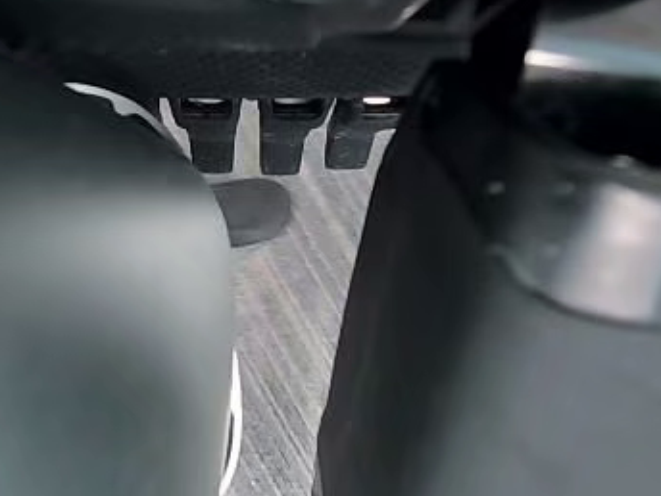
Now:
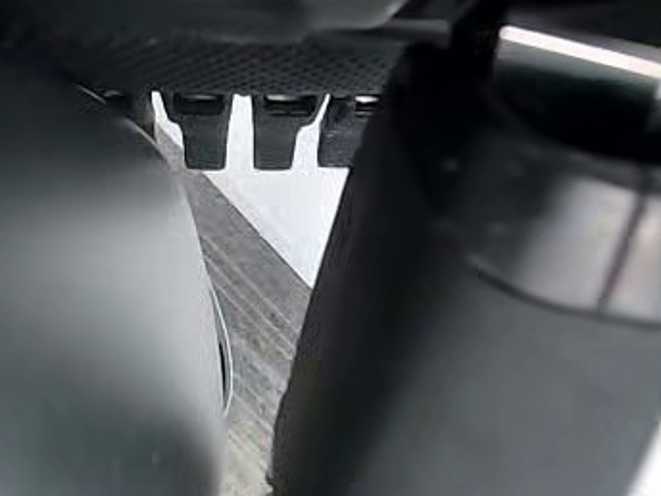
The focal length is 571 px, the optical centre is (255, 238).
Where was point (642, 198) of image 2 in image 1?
moved
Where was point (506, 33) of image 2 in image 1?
moved
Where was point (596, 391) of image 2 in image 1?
moved
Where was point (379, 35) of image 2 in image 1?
on the gripper
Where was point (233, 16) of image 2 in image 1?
on the gripper
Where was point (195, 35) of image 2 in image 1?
on the gripper
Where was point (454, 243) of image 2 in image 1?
on the gripper
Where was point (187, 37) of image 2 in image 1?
on the gripper
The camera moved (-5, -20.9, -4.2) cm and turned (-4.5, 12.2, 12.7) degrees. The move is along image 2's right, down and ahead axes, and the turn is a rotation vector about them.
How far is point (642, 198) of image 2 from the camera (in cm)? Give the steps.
Match in image 1: it moved, so can't triangulate
Estimated depth: about 4.1 cm
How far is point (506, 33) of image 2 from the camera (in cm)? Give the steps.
Match in image 1: it moved, so can't triangulate
Estimated depth: about 4.9 cm
